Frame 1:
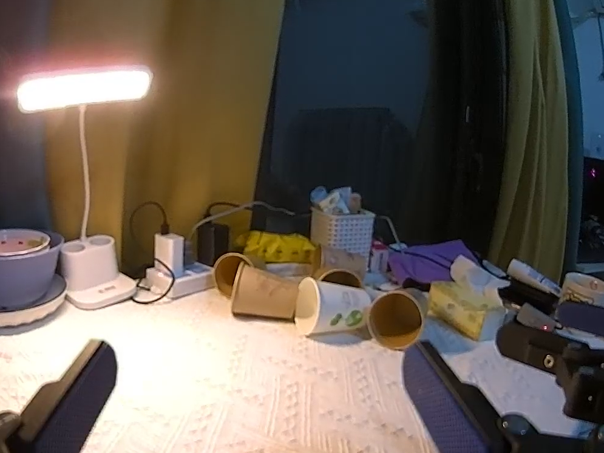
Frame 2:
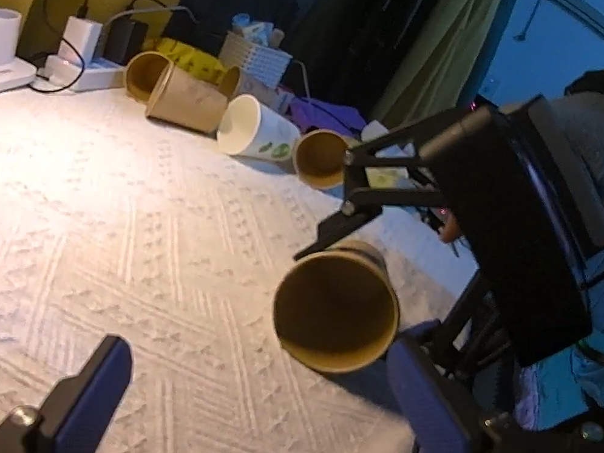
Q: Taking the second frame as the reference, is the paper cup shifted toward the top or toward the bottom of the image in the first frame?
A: toward the bottom
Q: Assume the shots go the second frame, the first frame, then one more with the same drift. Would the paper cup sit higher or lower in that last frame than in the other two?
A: lower
